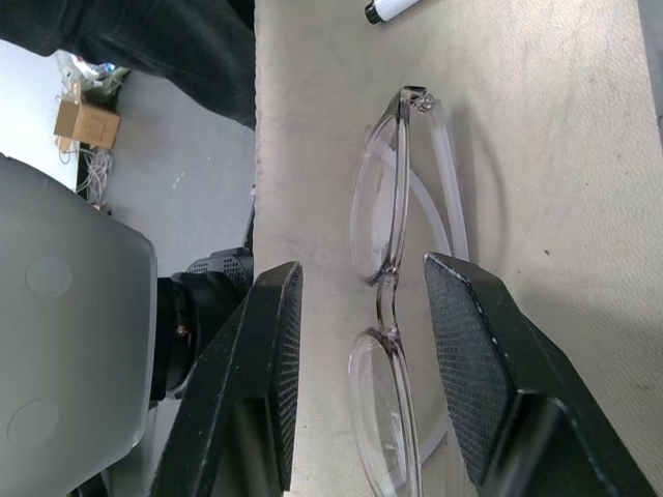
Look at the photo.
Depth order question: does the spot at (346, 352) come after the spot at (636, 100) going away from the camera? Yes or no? Yes.
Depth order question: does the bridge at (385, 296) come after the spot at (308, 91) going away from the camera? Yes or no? No.
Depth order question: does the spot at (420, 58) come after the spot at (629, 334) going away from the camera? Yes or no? Yes.
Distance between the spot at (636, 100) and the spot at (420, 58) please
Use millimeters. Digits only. 65
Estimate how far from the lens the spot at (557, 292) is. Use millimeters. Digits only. 92
